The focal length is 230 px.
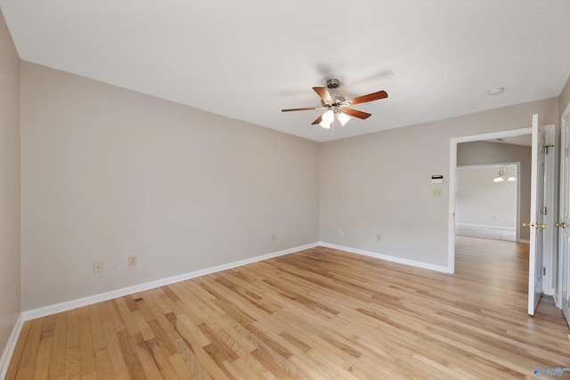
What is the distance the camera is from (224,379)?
152 cm

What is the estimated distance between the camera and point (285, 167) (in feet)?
14.9

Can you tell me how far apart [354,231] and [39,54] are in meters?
4.91

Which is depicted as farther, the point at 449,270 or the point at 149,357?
the point at 449,270

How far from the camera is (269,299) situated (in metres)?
2.65

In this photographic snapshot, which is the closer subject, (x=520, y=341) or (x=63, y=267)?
(x=520, y=341)

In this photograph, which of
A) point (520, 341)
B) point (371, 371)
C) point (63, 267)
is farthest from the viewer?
point (63, 267)

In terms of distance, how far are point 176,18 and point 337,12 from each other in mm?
1104

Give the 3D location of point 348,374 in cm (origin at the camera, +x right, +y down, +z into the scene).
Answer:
(43, 125, 157)

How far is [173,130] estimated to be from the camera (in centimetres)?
309

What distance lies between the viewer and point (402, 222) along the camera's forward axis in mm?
4070

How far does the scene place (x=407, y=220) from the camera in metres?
4.01

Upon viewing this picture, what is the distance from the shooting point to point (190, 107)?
3246mm

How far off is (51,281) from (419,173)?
195 inches

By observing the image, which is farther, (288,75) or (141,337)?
(288,75)

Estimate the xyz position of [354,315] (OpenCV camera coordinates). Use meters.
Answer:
(0.70, 1.26, 2.32)

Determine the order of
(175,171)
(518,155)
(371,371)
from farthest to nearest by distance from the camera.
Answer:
(518,155) → (175,171) → (371,371)

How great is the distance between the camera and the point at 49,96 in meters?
2.27

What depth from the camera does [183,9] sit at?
5.00 feet

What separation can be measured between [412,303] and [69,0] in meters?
3.90

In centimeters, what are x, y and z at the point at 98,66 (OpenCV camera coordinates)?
(-180, -120, 223)

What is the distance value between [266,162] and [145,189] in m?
2.01

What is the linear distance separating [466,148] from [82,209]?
312 inches
